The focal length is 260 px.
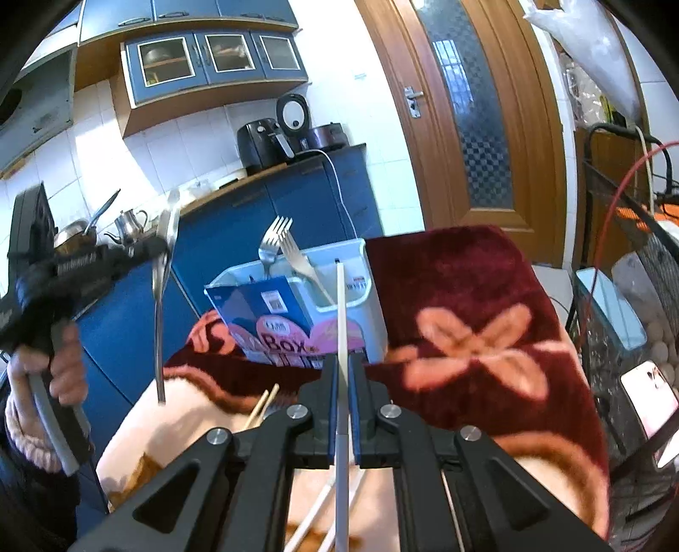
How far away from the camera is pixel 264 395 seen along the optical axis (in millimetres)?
255

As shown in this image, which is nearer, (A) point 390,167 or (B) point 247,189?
(B) point 247,189

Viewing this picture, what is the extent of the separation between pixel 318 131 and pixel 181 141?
740 millimetres

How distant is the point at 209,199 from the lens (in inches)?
28.13

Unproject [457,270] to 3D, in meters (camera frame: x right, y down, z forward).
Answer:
(0.169, -0.035, 0.350)

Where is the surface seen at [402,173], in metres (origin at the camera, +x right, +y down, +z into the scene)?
(0.360, -0.705, 1.362)

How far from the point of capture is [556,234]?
100.6 cm

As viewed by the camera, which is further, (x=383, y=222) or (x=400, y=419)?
(x=383, y=222)

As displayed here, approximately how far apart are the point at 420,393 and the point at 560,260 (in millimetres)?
1462

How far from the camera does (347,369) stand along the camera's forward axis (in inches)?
4.72

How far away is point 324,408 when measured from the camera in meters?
0.084

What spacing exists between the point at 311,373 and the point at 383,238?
0.344m

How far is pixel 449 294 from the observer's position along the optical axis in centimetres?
31.3

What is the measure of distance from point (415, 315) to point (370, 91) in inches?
55.94

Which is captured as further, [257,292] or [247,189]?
[247,189]

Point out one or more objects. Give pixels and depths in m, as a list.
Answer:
- dark red floral blanket (467, 297): 0.295 m

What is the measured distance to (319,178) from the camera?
1143 millimetres

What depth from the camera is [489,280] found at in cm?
30.6
